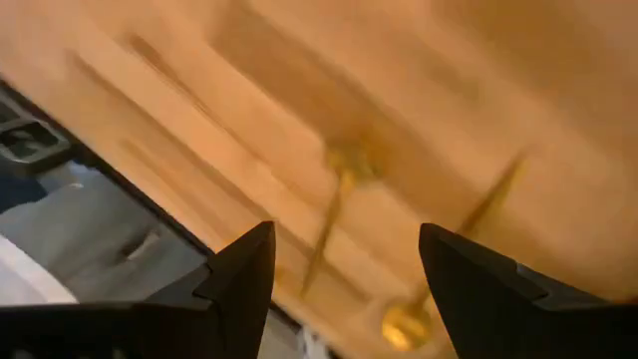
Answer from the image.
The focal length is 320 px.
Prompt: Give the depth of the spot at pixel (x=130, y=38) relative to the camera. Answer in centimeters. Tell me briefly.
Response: Depth: 24.7 cm.

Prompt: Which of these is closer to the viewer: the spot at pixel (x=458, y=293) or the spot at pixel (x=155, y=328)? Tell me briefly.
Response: The spot at pixel (x=155, y=328), it seems.

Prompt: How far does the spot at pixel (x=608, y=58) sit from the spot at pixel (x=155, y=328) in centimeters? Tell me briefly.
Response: 19.7 cm

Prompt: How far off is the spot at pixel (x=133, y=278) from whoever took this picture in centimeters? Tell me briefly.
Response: 53.4 cm, roughly.

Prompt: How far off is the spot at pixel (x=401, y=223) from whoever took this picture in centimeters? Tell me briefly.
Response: Somewhere near 22.8 cm.

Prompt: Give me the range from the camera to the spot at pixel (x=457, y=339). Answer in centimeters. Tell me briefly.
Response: 8.4 cm.

